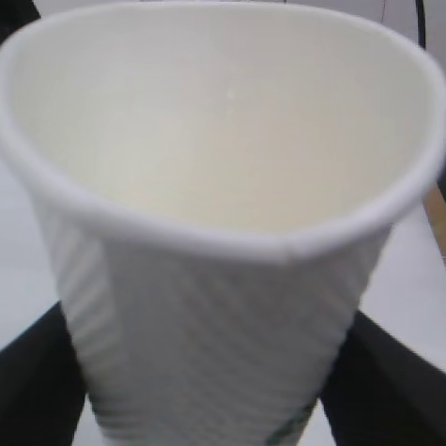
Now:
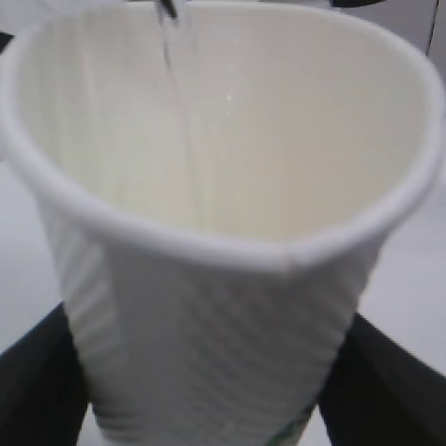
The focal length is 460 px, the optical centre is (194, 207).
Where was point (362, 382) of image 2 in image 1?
on the gripper
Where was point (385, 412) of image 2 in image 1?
on the gripper
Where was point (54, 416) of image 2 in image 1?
on the gripper
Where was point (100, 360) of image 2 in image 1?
on the gripper
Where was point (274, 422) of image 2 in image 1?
on the gripper
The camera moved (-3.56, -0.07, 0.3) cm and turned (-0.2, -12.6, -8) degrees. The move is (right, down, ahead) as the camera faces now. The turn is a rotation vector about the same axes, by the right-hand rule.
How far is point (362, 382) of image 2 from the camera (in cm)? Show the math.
Match in image 1: it moves with the camera, so can't triangulate
Estimated depth ≈ 8.7 cm
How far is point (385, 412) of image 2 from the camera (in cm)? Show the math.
Match in image 1: it moves with the camera, so can't triangulate
Estimated depth ≈ 7.7 cm
